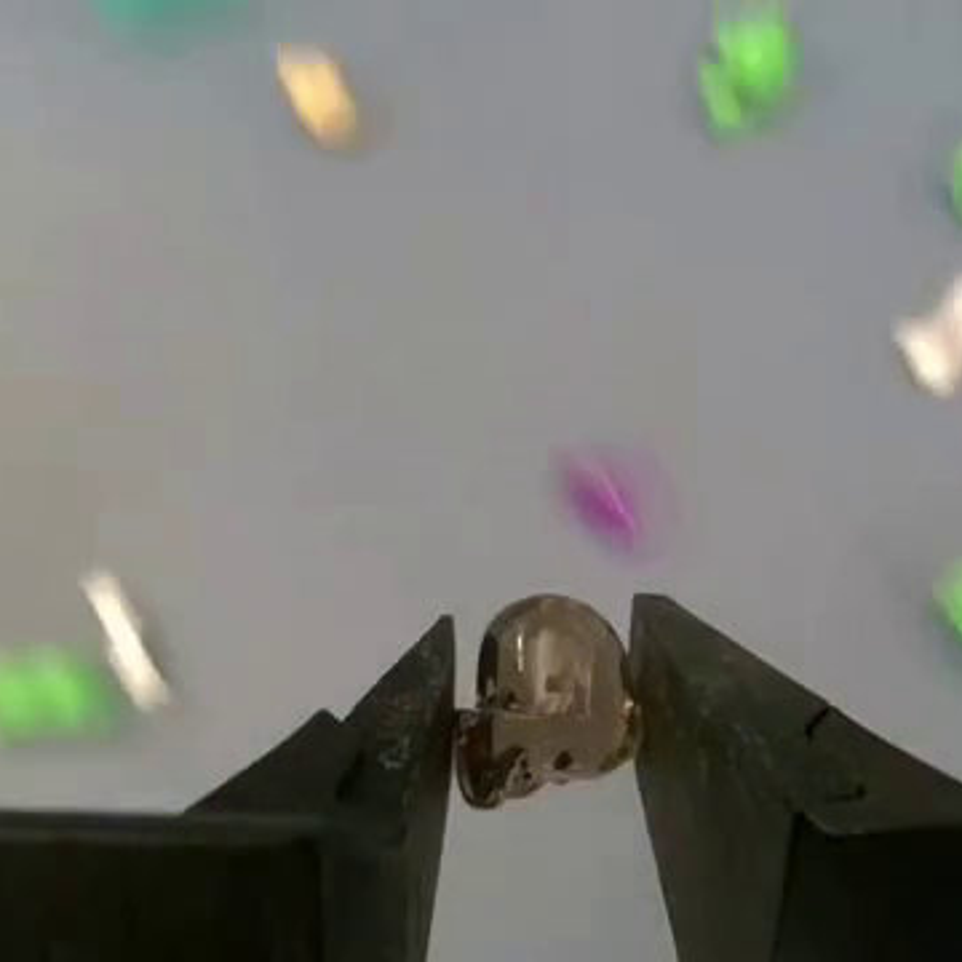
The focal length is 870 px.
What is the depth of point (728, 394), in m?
0.216
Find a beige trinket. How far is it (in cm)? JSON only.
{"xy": [546, 701], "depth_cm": 9.1}
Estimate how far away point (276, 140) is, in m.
0.276
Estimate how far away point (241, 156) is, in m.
0.277
